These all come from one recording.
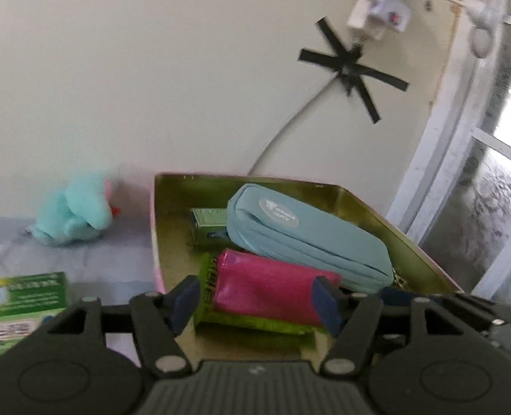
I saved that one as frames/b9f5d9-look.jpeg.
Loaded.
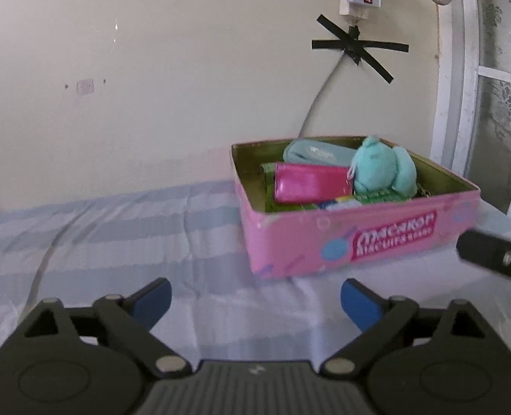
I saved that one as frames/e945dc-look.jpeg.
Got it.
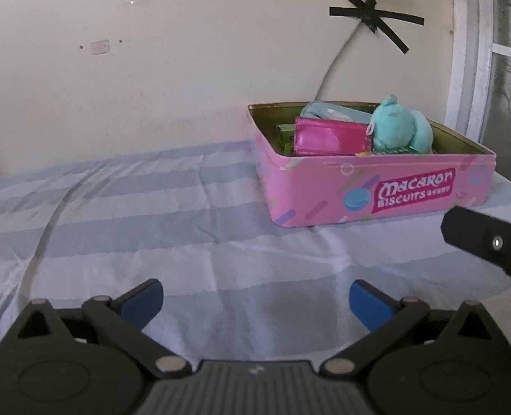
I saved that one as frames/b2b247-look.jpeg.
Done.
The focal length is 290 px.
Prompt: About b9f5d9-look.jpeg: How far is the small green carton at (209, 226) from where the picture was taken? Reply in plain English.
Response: I'd say 33.5 centimetres.

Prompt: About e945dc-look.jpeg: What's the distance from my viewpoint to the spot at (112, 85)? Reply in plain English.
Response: 43.6 centimetres.

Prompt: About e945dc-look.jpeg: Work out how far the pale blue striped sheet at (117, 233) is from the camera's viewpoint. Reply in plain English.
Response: 37.4 centimetres.

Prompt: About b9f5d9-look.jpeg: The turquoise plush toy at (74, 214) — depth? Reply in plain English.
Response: Looks like 27.9 centimetres.

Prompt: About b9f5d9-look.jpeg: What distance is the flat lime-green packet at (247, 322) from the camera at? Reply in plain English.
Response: Depth: 21.7 centimetres.

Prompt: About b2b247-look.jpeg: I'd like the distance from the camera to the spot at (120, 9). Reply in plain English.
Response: Around 38.0 centimetres.

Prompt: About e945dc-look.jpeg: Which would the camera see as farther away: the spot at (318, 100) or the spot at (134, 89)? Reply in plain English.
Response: The spot at (318, 100) is further.

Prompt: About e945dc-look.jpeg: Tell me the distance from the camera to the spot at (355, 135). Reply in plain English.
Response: Looks like 57.5 centimetres.

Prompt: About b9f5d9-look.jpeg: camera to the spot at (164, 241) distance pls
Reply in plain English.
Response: The depth is 32.2 centimetres.

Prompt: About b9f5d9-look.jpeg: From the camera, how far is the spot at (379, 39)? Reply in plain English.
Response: 35.0 centimetres from the camera.

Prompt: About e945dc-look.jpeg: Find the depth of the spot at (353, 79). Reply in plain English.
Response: It's about 52.0 centimetres away.

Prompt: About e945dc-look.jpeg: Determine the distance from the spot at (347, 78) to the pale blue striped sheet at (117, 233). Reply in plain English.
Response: Approximately 49.3 centimetres.

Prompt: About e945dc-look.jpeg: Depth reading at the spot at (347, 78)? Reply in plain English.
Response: The spot at (347, 78) sits about 51.6 centimetres away.

